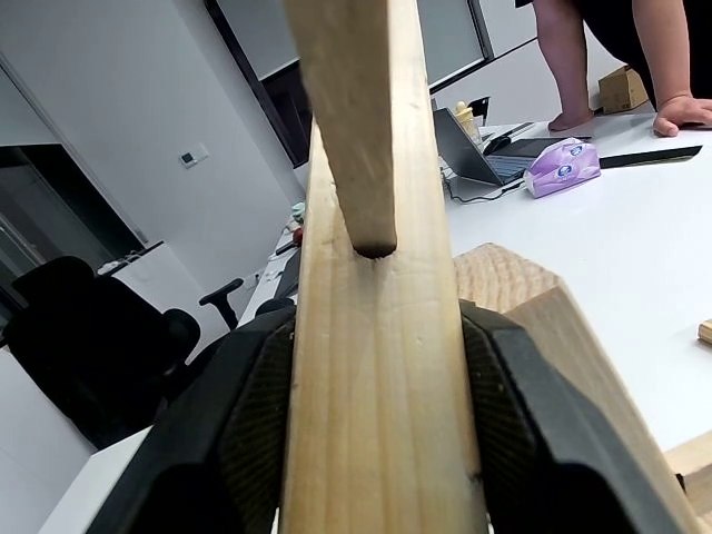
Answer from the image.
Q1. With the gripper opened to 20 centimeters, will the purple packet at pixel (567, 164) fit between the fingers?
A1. yes

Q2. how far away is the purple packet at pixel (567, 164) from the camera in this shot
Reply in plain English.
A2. From the viewpoint of this photo, the purple packet at pixel (567, 164) is 0.648 meters away.

